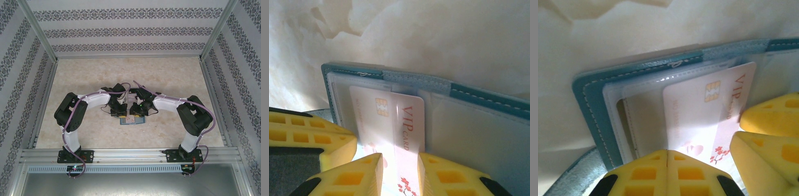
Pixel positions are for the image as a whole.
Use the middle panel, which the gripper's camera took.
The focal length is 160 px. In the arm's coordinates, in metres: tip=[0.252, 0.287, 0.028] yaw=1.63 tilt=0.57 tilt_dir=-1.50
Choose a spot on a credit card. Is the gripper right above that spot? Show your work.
Credit card: pixel (391, 118)
Where the gripper would land: (408, 151)
Gap right in the picture ~ -0.012 m
Gap up in the picture ~ 0.020 m
Picture right, in the arm's axes = (cos(yaw), sin(yaw)) = (cos(1.63), sin(1.63)) = (-0.059, 0.998)
Picture up, in the arm's axes = (-sin(yaw), cos(yaw)) = (-0.998, -0.059)
Move = gap right * picture right + gap up * picture up = -0.012 * (-0.059, 0.998) + 0.020 * (-0.998, -0.059) = (-0.019, -0.013) m
Goal = tip + move = (0.252, 0.287) + (-0.019, -0.013) = (0.233, 0.274) m
Length of the move = sqrt((-0.019)**2 + (-0.013)**2) = 0.023 m
Lined up (within 0.02 m)? 0.023 >= 0.02, so no
